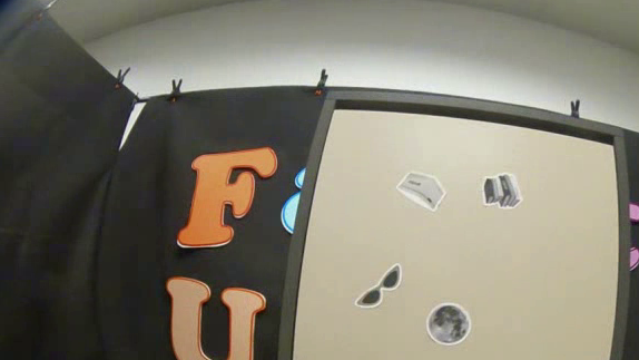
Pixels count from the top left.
> Compare the depth of the surface at (x=255, y=64) and the surface at (x=599, y=283); which is closer to the camera?
the surface at (x=599, y=283)
> How far into the scene is the cabinet at pixel (x=456, y=298), counting from the camera?
322 mm
> Camera-to-surface at (x=225, y=27) range?
2102 mm
> Tell me the distance between the camera and the surface at (x=205, y=227).
1012 mm
> The surface at (x=573, y=219) is how far from the camera?
326 mm
> Depth estimate for the surface at (x=313, y=359), please.
325 mm
> how far away is the surface at (x=508, y=255) from the camera in this shot
328 mm
> If you measured straight from the cabinet at pixel (x=456, y=298) to the surface at (x=573, y=219) with a ruler, what would you get?
174 mm
